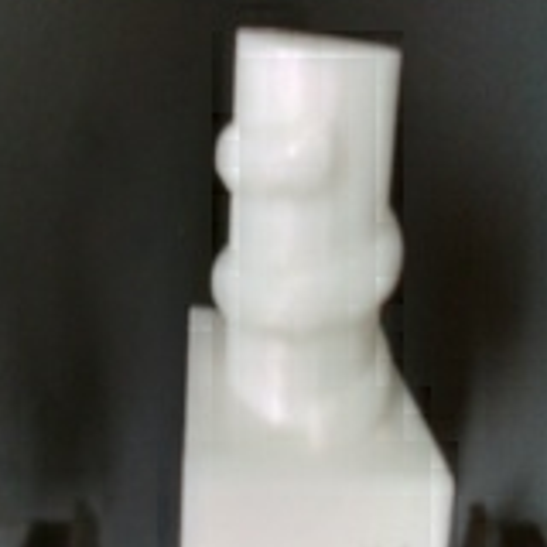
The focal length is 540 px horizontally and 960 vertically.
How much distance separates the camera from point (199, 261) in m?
0.086

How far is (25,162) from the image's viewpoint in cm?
8.0

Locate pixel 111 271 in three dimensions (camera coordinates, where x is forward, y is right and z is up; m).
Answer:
(0.084, -0.026, 0.000)

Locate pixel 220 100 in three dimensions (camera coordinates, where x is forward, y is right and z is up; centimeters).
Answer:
(8.2, -0.8, 1.5)

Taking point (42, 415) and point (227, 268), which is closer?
point (227, 268)

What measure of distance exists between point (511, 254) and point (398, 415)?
40mm

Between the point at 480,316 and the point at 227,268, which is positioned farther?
the point at 480,316

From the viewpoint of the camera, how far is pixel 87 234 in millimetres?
83

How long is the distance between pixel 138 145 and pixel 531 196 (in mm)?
64

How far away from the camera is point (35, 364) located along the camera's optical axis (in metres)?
0.085

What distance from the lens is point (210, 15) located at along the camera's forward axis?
8.0cm

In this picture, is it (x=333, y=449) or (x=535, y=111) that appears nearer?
(x=333, y=449)

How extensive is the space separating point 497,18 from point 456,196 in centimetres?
1.6

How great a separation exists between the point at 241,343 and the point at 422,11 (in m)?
0.044

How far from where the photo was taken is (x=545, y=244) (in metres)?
0.094

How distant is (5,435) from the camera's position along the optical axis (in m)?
0.086

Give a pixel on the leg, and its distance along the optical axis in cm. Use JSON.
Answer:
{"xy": [309, 305], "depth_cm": 5.9}

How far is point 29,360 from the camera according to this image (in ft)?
0.277
